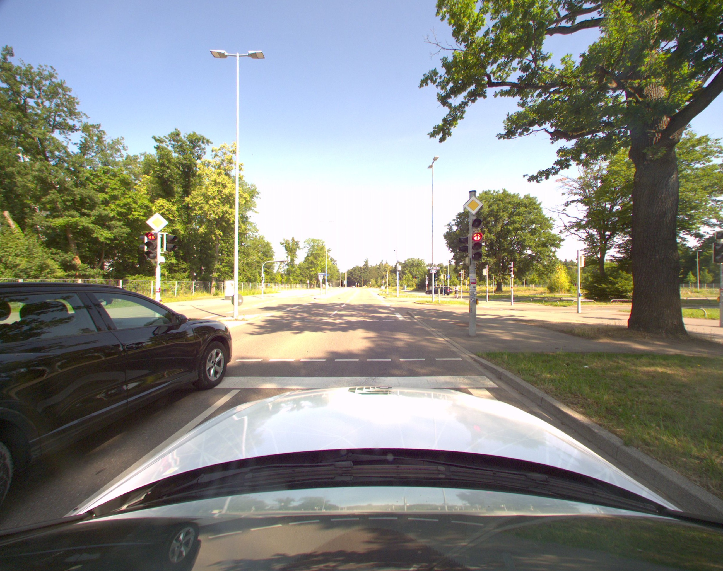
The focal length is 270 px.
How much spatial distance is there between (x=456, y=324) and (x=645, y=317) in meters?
5.09

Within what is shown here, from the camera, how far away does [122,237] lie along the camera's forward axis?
27.9 m

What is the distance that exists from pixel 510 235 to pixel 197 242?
4733 cm

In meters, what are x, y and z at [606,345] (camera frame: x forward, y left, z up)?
(6.39, -5.66, -1.45)

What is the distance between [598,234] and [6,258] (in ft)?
144

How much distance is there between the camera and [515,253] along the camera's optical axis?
4627 centimetres

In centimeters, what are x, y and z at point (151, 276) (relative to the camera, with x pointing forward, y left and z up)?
(3235, 2573, 90)

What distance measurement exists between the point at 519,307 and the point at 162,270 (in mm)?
37961

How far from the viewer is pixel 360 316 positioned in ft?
43.4

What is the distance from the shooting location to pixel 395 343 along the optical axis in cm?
707

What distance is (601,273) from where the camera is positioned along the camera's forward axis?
2332cm

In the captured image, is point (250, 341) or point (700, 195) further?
point (700, 195)

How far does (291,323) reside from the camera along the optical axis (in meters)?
11.1

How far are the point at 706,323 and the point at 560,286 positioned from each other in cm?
3961

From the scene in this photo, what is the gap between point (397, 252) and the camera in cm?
3322

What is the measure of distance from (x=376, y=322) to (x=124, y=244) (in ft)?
103

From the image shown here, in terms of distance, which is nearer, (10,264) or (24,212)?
(10,264)

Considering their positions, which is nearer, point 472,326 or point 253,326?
point 472,326

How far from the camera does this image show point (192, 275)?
3766 cm

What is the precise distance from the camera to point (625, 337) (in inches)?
274

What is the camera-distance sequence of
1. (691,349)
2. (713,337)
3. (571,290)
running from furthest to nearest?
(571,290) > (713,337) > (691,349)

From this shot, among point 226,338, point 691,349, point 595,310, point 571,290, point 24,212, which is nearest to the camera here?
point 226,338

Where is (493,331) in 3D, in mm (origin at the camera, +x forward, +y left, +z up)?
(8601, -4034, -1478)
